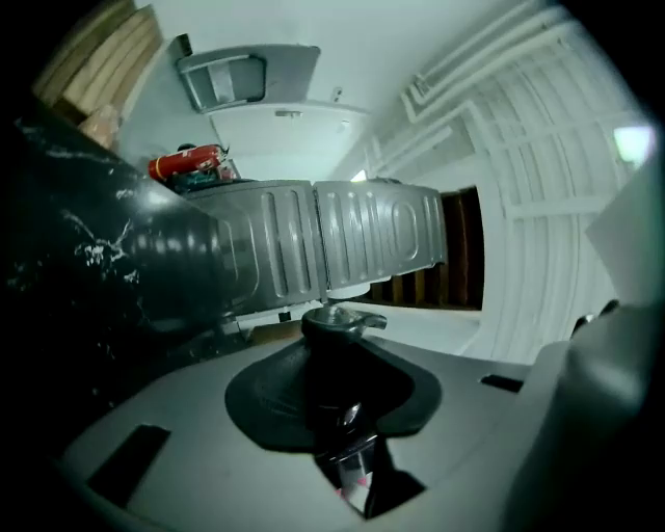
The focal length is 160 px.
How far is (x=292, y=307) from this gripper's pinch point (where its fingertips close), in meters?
0.577

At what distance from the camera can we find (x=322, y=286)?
0.648 meters

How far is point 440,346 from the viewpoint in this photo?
1130mm

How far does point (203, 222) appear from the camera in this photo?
47.9 cm

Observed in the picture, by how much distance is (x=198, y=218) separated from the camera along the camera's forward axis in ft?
1.546

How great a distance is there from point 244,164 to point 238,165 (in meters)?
0.110

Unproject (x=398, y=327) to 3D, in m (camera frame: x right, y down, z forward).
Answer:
(0.764, 0.748, 1.584)

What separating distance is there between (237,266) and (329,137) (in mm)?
2551

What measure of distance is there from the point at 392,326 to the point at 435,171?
180.1 centimetres

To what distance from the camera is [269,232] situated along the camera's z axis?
1.868 feet

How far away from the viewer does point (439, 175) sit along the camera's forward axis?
1.364m

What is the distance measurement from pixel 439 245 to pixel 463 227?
2.648 feet

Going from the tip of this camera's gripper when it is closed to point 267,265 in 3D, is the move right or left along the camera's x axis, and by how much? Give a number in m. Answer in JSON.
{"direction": "left", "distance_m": 0.245}

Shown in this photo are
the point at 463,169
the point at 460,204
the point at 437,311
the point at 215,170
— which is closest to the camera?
the point at 215,170

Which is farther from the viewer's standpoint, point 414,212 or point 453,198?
point 453,198

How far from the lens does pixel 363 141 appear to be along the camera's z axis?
2.288 metres

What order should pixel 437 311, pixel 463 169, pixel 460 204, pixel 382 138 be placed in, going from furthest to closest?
1. pixel 382 138
2. pixel 437 311
3. pixel 460 204
4. pixel 463 169

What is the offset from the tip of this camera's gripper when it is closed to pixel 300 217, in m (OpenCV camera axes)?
(-0.123, -0.225, 0.495)

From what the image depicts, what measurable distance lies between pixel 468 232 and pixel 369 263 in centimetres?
138.5

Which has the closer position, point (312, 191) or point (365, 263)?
point (312, 191)

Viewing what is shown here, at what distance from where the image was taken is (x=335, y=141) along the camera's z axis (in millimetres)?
2240

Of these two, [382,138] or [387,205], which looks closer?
[387,205]

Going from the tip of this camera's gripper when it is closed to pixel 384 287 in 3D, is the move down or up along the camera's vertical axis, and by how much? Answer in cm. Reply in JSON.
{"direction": "down", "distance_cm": 29.7}

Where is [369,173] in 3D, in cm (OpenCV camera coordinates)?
(67.4, -149.7, 242.3)

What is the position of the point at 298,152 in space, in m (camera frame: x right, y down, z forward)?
(-0.532, -1.868, 2.353)

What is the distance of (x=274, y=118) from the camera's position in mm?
1491

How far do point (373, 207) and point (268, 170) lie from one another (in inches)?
112.55
